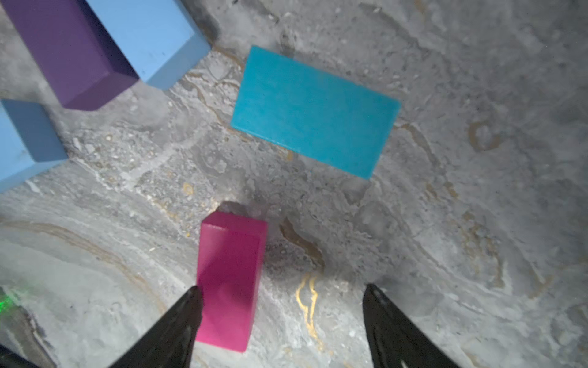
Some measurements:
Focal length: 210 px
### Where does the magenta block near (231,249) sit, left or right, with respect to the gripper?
Left.

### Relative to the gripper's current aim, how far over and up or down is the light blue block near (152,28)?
Left by 0.052 metres, up by 0.101 metres.

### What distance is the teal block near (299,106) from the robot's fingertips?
Around 0.079 metres.

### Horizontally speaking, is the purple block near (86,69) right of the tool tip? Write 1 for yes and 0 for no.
0

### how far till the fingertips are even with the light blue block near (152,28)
Around 0.032 metres.

